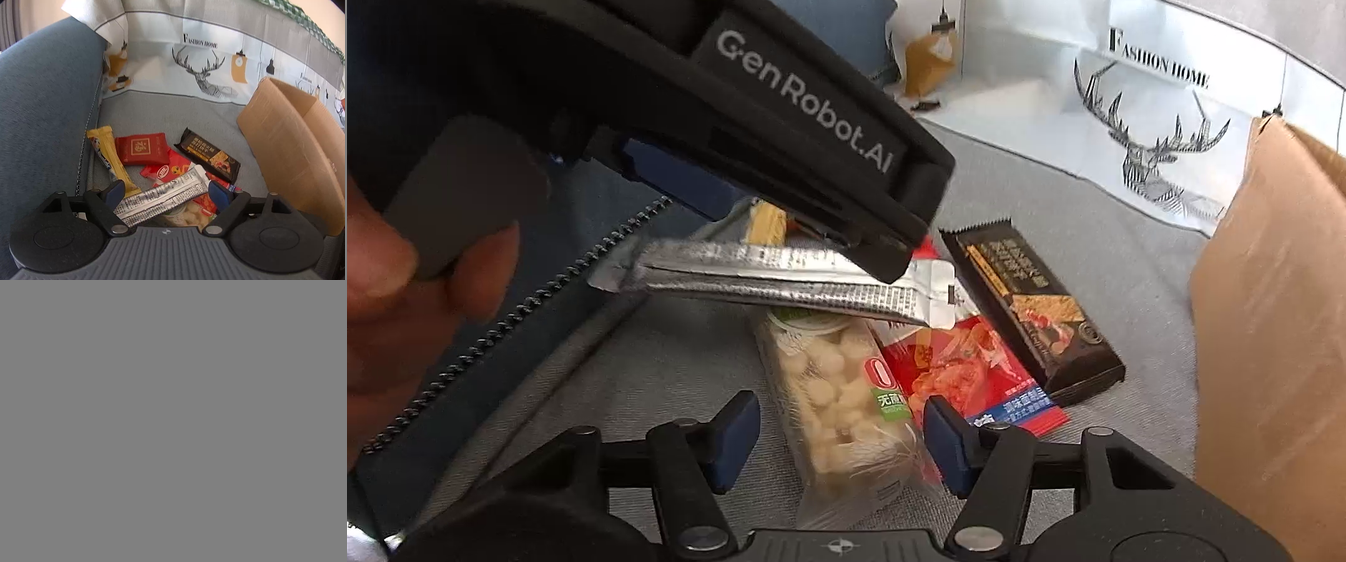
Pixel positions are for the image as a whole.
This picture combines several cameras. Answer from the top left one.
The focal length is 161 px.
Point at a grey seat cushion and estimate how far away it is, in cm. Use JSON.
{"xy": [164, 112], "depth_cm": 30.8}
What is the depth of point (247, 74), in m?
0.490
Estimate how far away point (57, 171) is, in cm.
11.1
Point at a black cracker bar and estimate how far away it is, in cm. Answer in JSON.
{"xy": [209, 155], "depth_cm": 24.8}
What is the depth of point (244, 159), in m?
0.281
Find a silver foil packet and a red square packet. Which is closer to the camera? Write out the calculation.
Silver foil packet: pixel (164, 194), depth ≈ 17.1 cm
Red square packet: pixel (142, 149), depth ≈ 23.3 cm
Depths: 17.1 < 23.3
Closer: silver foil packet
